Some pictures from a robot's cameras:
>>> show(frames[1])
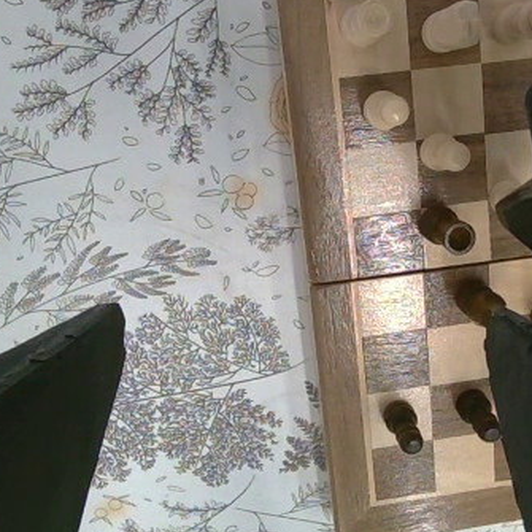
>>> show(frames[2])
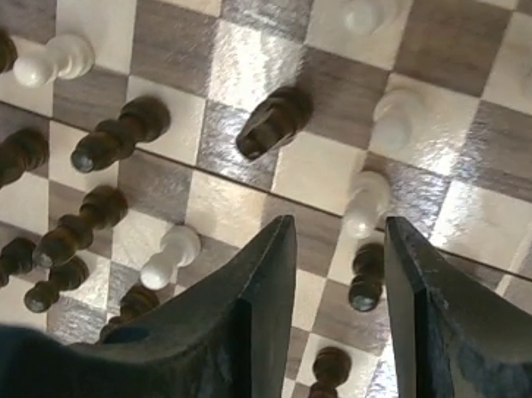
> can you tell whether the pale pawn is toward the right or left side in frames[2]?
left
